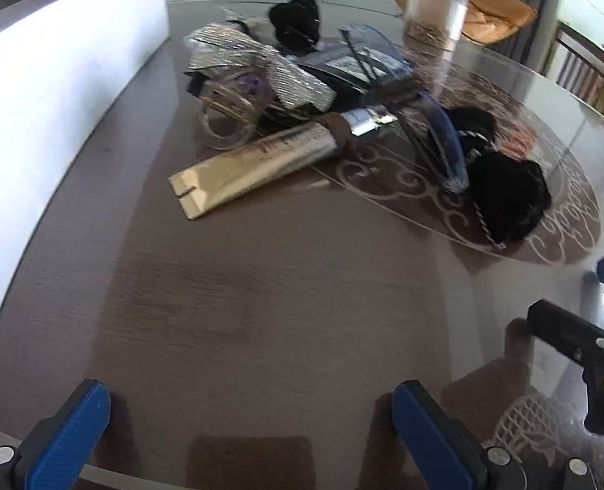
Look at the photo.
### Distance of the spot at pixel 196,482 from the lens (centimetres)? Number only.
8

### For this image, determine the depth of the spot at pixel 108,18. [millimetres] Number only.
183

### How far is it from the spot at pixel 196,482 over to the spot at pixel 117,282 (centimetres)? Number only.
9

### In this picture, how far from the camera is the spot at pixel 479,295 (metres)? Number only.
0.15

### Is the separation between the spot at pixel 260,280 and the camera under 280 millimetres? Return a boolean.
true

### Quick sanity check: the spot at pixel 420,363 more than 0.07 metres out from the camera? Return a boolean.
true

